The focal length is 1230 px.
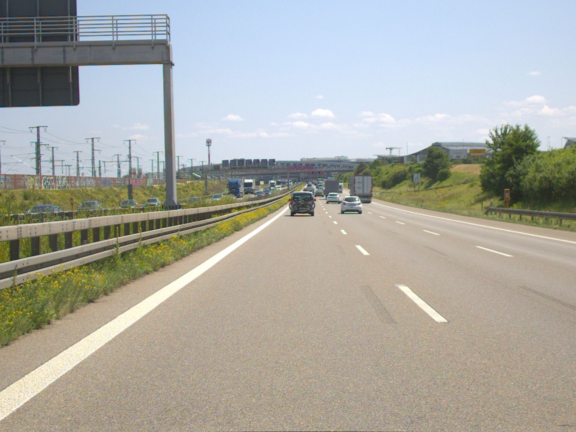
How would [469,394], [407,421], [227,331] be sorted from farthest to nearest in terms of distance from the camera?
[227,331], [469,394], [407,421]

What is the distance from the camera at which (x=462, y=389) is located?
9995 mm

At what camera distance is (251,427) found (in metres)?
8.34

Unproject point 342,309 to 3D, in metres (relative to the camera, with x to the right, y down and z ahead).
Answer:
(0.76, 1.30, 17.23)

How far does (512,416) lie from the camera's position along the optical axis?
876 cm

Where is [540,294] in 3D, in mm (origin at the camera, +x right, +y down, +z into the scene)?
(4086, 1258, 19872)

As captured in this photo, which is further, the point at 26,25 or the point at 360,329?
the point at 26,25

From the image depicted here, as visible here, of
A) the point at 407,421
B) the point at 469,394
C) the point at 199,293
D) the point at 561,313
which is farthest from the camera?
the point at 199,293

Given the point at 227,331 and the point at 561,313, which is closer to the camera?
the point at 227,331

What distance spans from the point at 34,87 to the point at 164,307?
110 feet

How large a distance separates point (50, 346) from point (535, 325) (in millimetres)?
5929

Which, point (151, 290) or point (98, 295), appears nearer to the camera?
point (98, 295)

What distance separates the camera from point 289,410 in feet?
29.6

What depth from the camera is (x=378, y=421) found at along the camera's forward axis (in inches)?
337

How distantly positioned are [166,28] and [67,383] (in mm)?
39127

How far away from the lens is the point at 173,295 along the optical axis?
19.4 metres

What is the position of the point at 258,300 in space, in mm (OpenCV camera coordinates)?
(-450, 1263, 18670)

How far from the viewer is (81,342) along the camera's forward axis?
42.8 ft

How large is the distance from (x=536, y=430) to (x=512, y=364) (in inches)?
137

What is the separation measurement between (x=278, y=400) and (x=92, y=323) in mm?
6035

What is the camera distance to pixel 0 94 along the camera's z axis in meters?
49.1

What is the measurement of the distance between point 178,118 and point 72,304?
32779 mm

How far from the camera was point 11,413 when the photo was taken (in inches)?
349
